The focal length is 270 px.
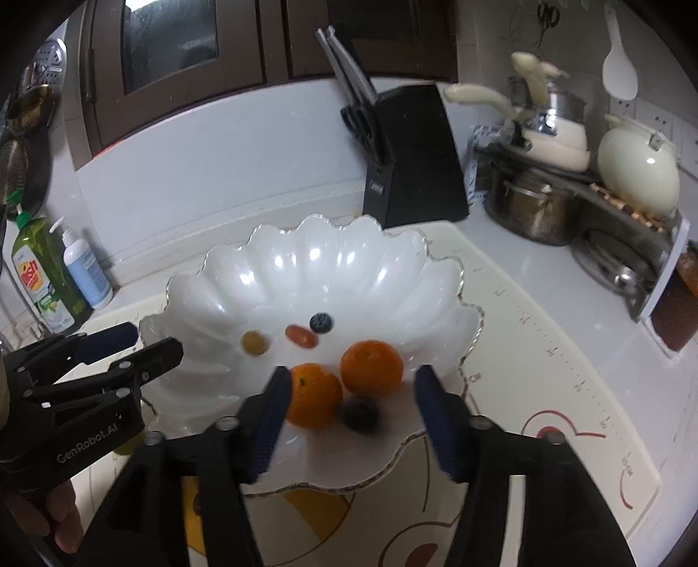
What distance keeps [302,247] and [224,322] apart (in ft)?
0.400

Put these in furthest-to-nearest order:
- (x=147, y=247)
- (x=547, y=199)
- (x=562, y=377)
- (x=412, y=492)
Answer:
1. (x=147, y=247)
2. (x=547, y=199)
3. (x=562, y=377)
4. (x=412, y=492)

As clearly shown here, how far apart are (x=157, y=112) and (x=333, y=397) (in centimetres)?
52.9

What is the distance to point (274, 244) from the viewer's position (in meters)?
0.301

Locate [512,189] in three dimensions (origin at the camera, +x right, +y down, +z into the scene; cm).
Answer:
(25.9, -17.9, 35.4)

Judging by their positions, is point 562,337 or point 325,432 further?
point 562,337

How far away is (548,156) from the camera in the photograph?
285 millimetres

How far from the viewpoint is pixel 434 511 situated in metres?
0.134

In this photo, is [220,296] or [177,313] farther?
[220,296]

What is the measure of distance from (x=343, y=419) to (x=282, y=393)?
8.9 cm

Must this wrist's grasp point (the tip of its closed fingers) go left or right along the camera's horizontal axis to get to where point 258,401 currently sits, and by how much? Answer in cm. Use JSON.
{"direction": "left", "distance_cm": 3.2}

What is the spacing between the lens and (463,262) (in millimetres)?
337

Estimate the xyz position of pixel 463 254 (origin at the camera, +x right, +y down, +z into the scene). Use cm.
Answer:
(15.4, -6.3, 35.1)

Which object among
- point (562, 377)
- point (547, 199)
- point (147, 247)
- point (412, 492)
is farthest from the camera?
point (147, 247)

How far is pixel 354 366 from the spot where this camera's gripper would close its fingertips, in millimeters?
56

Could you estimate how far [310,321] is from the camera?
0.251m

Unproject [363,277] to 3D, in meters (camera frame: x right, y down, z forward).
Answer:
(0.012, -0.025, 0.289)

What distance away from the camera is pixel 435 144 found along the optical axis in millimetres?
321

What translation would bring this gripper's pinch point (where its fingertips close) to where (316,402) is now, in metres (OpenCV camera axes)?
(-0.025, 0.030, 0.036)

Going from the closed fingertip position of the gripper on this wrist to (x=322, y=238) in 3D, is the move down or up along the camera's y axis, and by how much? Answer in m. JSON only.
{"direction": "up", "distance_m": 0.107}

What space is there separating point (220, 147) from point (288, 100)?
12.9 centimetres

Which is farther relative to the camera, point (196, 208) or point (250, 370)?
point (196, 208)

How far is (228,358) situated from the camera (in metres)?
0.237

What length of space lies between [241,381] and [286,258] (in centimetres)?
14.9

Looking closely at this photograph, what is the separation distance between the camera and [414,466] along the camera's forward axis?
16.2 cm

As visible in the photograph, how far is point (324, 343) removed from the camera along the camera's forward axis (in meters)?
0.245

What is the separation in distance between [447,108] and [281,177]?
305 millimetres
